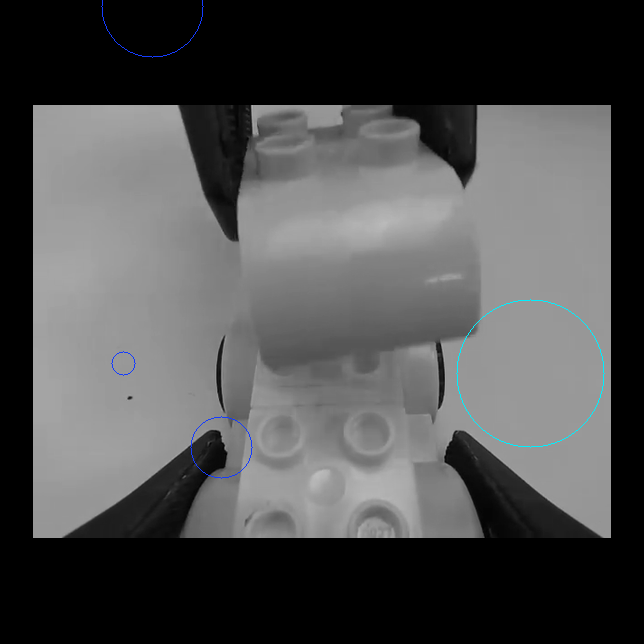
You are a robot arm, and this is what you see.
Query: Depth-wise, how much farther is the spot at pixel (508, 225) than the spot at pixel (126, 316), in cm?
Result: 3.3
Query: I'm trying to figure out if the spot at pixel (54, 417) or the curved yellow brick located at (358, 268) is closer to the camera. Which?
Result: curved yellow brick located at (358, 268)
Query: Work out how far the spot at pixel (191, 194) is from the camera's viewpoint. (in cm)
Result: 19.7
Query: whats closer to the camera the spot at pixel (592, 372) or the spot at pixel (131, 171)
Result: spot at pixel (592, 372)
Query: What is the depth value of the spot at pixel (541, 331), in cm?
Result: 13.3
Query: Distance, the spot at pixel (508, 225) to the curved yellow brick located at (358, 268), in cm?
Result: 15.4
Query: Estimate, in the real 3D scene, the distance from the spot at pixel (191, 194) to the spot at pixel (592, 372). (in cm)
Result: 20.6
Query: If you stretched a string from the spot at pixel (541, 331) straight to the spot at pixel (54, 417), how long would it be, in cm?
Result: 17.4
